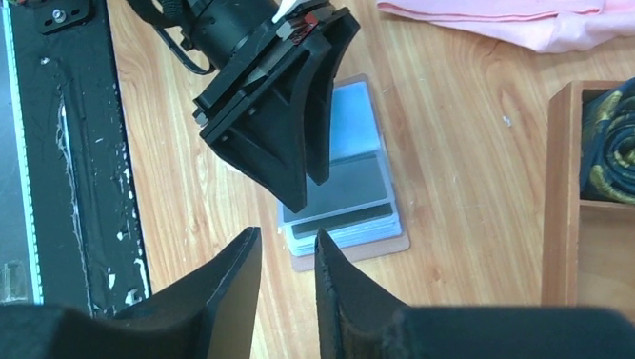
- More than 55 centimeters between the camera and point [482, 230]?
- no
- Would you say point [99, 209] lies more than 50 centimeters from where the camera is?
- no
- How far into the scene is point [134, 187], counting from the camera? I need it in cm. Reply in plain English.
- It's about 40.8 centimeters away.
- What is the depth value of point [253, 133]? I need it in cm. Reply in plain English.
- About 26.3 centimeters.
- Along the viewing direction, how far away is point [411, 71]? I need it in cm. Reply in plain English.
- That's 37.3 centimeters.
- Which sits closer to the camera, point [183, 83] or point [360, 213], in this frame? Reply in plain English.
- That would be point [360, 213].
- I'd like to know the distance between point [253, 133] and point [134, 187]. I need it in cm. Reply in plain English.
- Roughly 20.8 centimeters.
